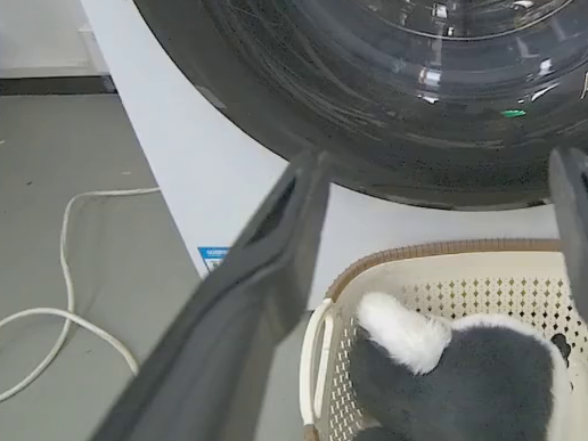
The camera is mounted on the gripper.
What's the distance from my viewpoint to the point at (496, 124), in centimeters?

41.6 centimeters

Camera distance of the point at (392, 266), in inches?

22.3 inches

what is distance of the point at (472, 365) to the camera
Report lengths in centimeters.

49.2 centimeters

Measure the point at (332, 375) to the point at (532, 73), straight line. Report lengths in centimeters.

32.1 centimeters

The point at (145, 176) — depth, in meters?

1.019 meters

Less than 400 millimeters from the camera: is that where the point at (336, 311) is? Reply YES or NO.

NO

